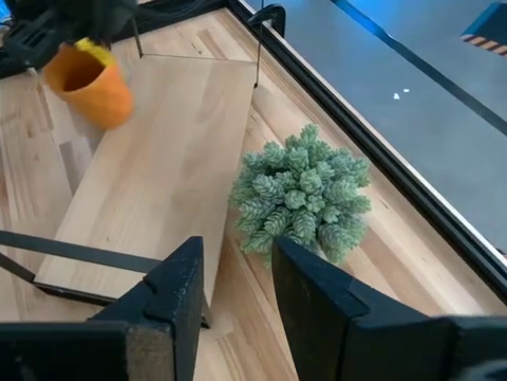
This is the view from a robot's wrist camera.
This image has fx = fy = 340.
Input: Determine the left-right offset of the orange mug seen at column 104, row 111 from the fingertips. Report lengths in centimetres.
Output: left by 15.1 cm
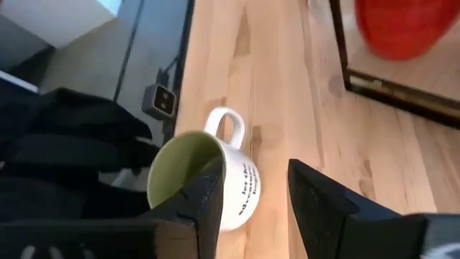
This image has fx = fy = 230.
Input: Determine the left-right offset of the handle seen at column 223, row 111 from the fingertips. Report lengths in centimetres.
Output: left by 2.3 cm
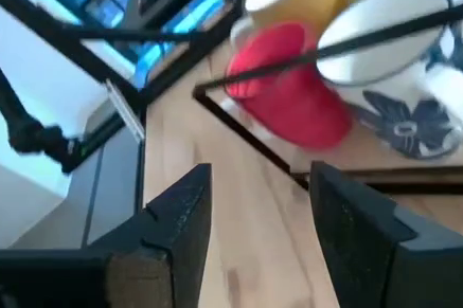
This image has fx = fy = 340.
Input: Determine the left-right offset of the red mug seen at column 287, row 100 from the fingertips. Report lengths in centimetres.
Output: right by 3.3 cm
